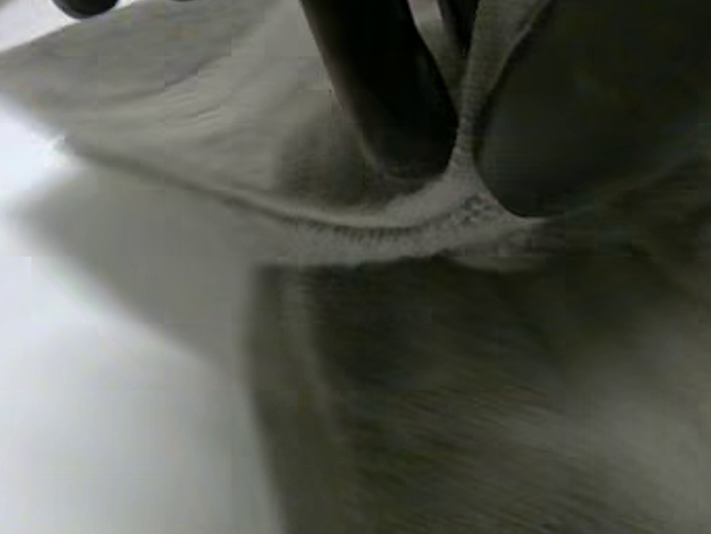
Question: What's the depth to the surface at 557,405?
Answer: Close to 17.8 centimetres.

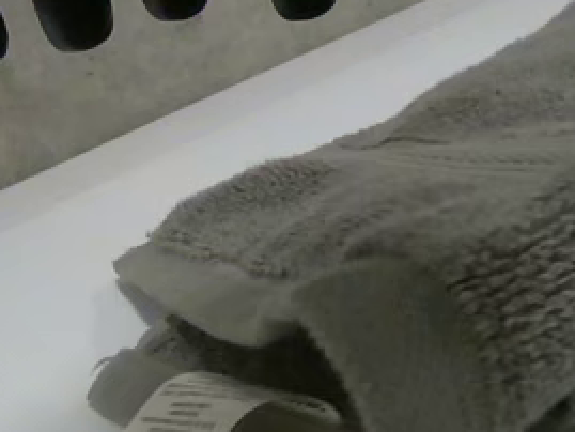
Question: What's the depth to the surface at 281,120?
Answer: Close to 53.6 centimetres.

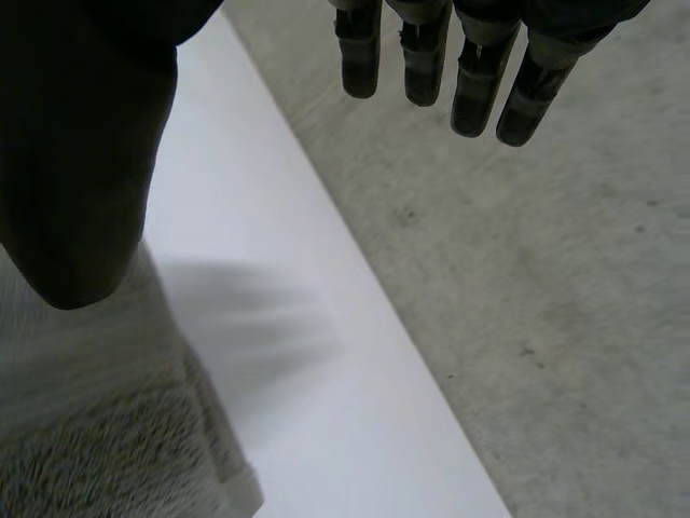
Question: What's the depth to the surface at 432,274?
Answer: Close to 50.3 centimetres.

